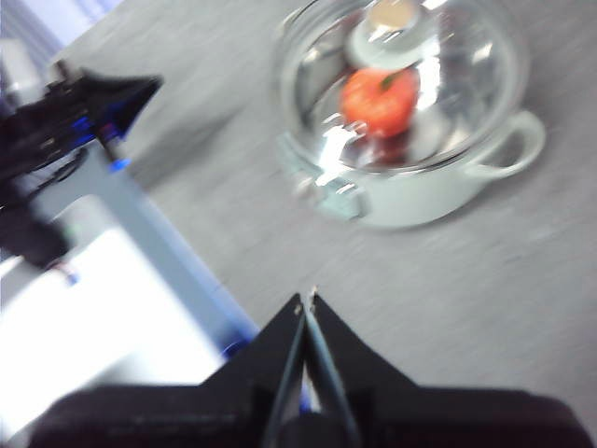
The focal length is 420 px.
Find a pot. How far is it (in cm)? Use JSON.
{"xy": [411, 201], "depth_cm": 40.7}
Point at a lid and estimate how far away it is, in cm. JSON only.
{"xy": [466, 56], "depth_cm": 46.0}
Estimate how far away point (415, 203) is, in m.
0.410
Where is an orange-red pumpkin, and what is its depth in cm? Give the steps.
Pixel: (378, 101)
Edge pixels: (340, 103), (416, 103)
Apparent span = 416 - 340 = 76 px
Physical span: about 8.4 cm
Distance from the camera = focal length * physical span / apparent span = 420 * 8.4 / 76 = 46.4 cm
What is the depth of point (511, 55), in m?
0.398
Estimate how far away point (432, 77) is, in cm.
49.8
